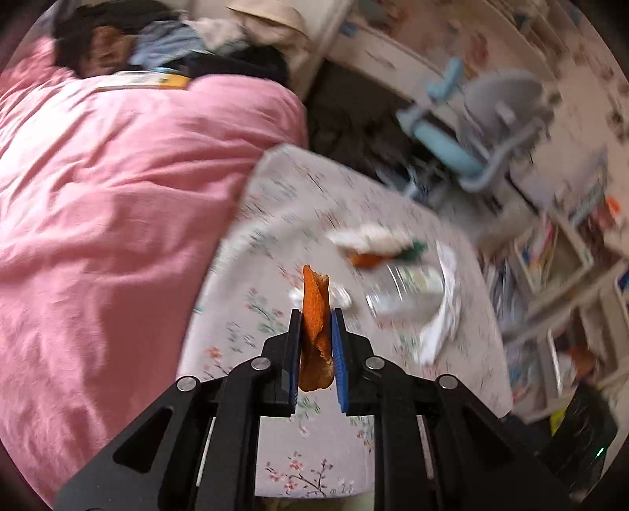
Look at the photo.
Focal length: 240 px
What's the depth of the surface at (413, 326) in this frame? Reply in plain English. Depth: 0.287 meters.
Depth reading at the surface at (129, 224)? Reply in plain English. Its depth is about 0.170 meters.
How far from the camera would you say the surface at (375, 150) is? Reply in plain English. Roughly 1.273 meters from the viewpoint.
In this picture, how far from the camera is the surface at (327, 74)? Reply in plain English. Its depth is about 1.170 meters.
Of the surface at (460, 181) and the surface at (159, 305), is the latter farther from the camera? No.
Please tell me the depth of the surface at (183, 144) as seen from the camera. Reply in plain English. The depth is 0.245 meters.
